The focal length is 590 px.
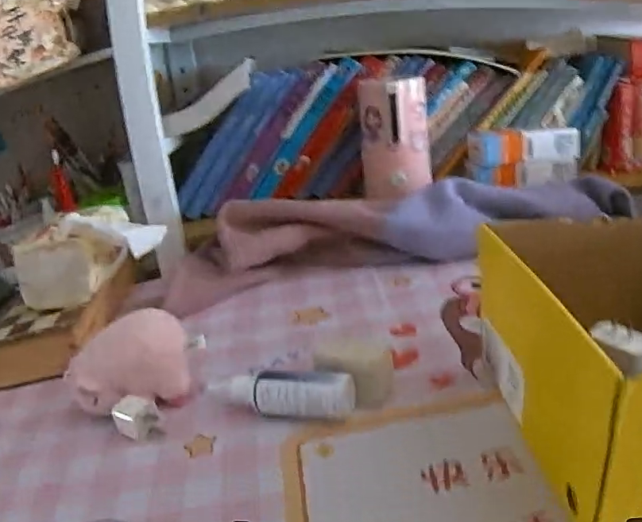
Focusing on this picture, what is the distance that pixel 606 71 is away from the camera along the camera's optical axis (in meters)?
0.768

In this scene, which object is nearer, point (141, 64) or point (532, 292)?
point (532, 292)

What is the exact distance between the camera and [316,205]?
2.196 feet

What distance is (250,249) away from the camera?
2.116 ft

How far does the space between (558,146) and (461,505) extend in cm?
57.3

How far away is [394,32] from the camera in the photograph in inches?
34.35

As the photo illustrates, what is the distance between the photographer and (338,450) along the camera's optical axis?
38.5cm

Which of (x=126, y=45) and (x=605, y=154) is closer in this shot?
(x=126, y=45)

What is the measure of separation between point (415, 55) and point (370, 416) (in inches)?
20.83

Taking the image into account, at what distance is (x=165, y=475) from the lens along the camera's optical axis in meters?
0.390

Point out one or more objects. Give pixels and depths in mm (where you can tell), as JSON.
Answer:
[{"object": "purple cloth", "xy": [408, 226], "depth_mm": 637}, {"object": "white charger", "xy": [623, 345]}, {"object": "white bottle", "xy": [301, 394], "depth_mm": 411}, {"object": "wooden tray", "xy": [51, 321], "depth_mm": 566}, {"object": "beige block", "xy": [357, 370], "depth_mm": 419}, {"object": "small white cube", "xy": [138, 418], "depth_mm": 426}]

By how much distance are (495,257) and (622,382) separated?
17.8 cm

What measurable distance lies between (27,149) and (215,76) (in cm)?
35.9

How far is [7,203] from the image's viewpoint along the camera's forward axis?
2.828 feet

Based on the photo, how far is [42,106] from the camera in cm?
95.1

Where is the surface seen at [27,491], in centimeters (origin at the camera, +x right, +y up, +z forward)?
(-23.6, -16.0, 39.6)

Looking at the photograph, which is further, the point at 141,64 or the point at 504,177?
the point at 504,177

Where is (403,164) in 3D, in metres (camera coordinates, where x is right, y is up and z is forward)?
(0.096, 0.118, 0.715)
